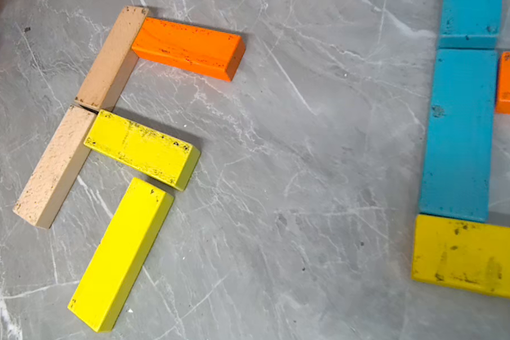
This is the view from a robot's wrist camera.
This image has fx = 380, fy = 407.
How far is the longer-looking yellow block located at [96, 304] from me, looking through this camera?
24.0 cm

I need the width of the longer-looking yellow block located at [96, 304].
3.2 cm

